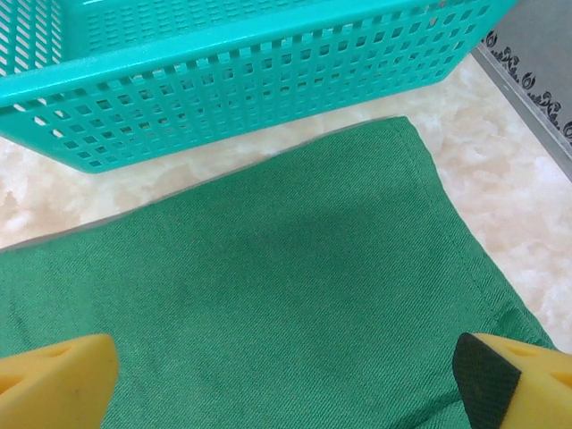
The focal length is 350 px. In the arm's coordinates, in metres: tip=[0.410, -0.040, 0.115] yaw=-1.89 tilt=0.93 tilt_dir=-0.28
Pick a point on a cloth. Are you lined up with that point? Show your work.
Cloth: at (302, 290)
Spot straight below the gripper: (299, 376)
Offset right in the image ≈ 0.003 m
Offset up in the image ≈ 0.046 m
Image right, in the arm's axes = (cos(yaw), sin(yaw)) = (cos(-1.89), sin(-1.89)) = (-0.314, -0.949)
Image up, in the arm's axes = (-sin(yaw), cos(yaw)) = (0.949, -0.314)
Move = offset right × image right + offset up × image up = 0.003 × (-0.314, -0.949) + 0.046 × (0.949, -0.314) = (0.043, -0.017) m
Goal = tip + move = (0.410, -0.040) + (0.043, -0.017) = (0.453, -0.057) m
Length of the move = √(0.043² + (-0.017)²) = 0.046 m
Lined up (within 0.02 m)? 0.046 ≥ 0.02, so no
